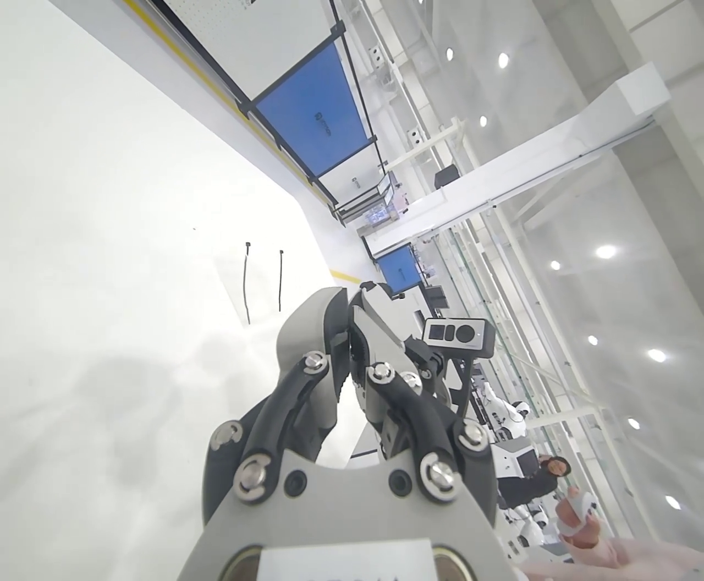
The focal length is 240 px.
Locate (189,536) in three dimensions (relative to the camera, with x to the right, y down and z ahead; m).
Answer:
(-0.102, 0.162, 0.163)

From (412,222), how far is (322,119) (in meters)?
1.906

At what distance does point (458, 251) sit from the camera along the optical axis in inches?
174.05

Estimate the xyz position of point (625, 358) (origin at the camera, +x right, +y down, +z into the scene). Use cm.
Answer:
(363.1, 83.1, 313.1)

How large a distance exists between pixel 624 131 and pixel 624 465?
4479mm

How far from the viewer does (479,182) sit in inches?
116.07

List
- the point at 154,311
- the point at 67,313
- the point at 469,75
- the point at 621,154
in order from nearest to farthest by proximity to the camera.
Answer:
the point at 67,313, the point at 154,311, the point at 621,154, the point at 469,75

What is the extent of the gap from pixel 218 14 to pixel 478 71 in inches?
148.92

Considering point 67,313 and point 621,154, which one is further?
point 621,154

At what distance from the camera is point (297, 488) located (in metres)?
0.061

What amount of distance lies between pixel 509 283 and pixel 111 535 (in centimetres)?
515.1

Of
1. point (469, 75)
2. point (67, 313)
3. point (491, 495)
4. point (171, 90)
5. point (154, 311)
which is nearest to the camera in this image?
point (491, 495)

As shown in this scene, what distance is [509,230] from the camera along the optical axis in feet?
12.790

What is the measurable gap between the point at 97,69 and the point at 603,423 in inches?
224.73

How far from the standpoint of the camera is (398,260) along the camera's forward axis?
12.121ft

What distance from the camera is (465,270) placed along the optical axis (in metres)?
4.430

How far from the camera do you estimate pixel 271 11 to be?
4.225 ft

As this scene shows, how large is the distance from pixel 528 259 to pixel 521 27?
2.932m

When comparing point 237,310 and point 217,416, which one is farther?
point 237,310

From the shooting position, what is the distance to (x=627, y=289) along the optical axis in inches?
112.77

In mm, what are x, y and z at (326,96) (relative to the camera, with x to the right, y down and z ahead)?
(-113, -1410, 1749)

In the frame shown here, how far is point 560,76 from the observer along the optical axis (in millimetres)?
2647
